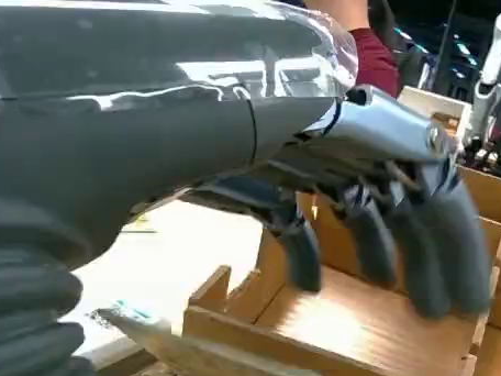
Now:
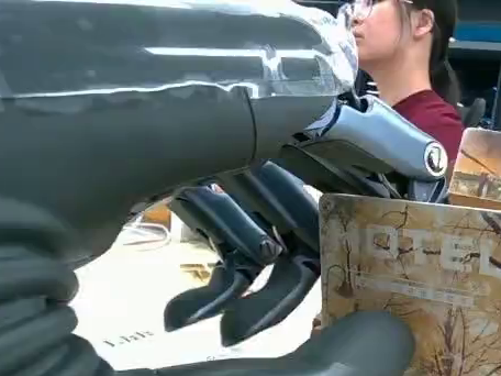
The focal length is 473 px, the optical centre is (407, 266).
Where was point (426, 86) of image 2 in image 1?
[364, 24]
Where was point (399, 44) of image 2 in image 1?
out of view
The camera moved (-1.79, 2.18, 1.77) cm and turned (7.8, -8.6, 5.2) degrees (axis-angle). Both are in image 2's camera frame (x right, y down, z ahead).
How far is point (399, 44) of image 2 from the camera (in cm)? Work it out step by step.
In image 1: out of view, so can't triangulate
Estimated depth ≈ 86.5 cm
